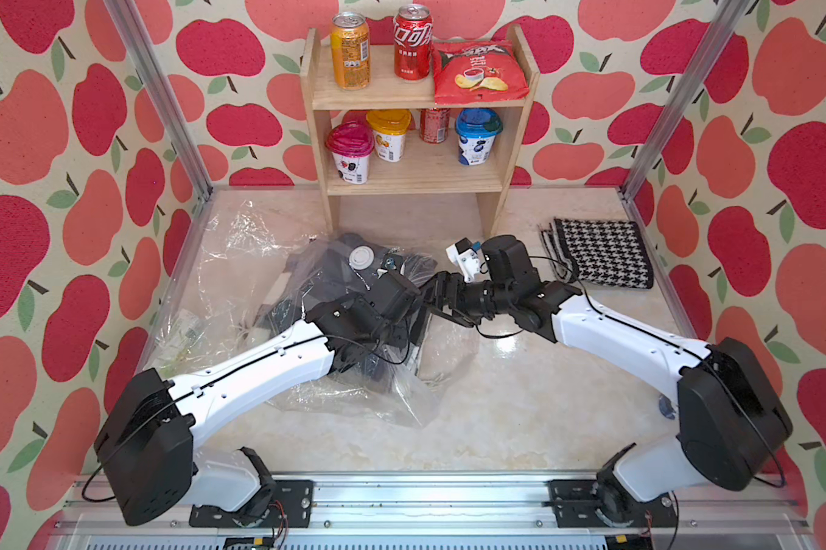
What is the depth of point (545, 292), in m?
0.652
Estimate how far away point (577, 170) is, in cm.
122.7
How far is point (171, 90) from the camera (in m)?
1.039
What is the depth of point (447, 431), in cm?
84.0
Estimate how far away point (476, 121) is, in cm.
92.3
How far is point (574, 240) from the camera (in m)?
1.064
